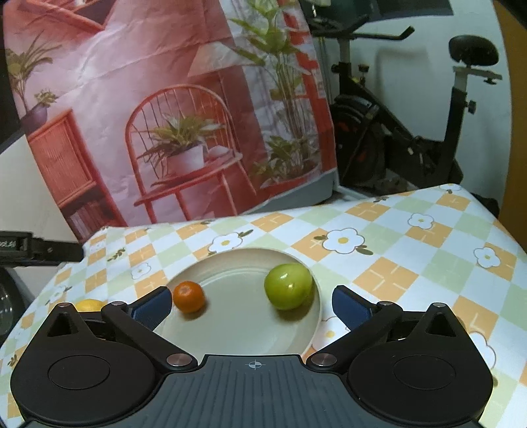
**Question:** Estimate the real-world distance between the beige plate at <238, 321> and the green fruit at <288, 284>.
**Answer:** 7.0 centimetres

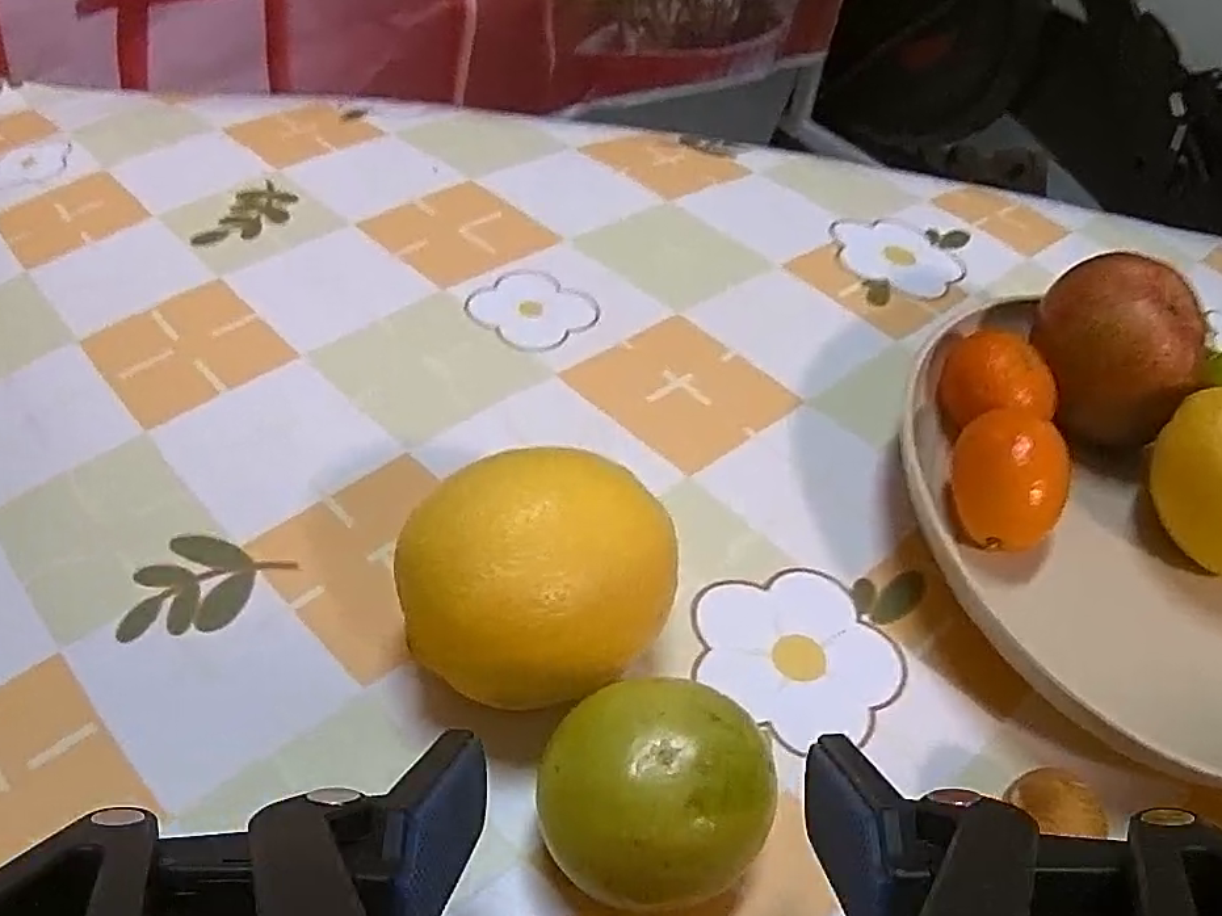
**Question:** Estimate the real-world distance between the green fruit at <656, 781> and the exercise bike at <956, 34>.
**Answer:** 127.7 centimetres

